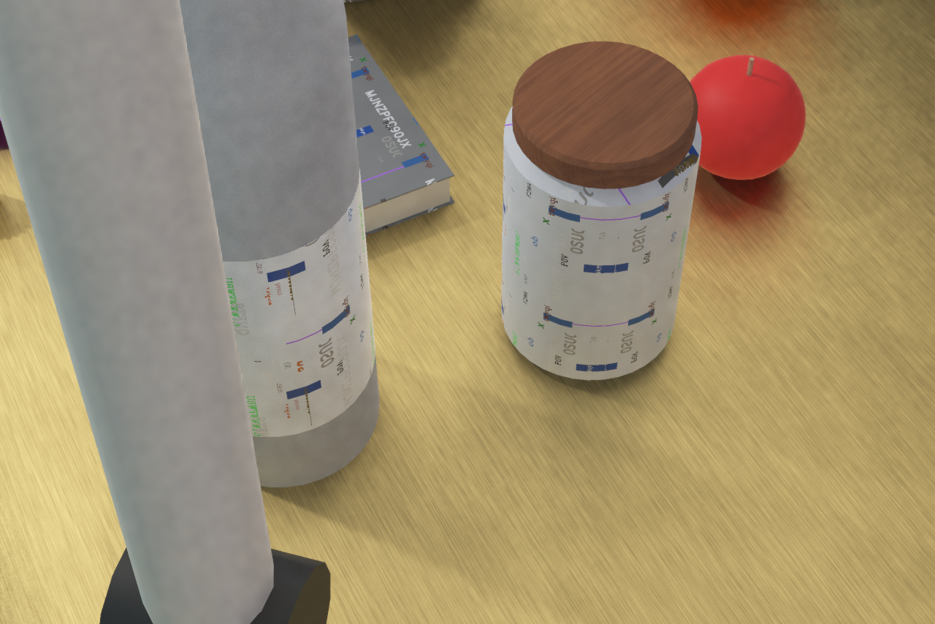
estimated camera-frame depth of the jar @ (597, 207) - 64.2 centimetres
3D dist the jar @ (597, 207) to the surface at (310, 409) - 14.8 centimetres
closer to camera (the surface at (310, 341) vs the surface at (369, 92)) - the surface at (310, 341)
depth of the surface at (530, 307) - 71.0 centimetres
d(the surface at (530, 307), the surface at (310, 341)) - 12.2 centimetres
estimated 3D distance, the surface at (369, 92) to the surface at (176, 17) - 49.4 centimetres
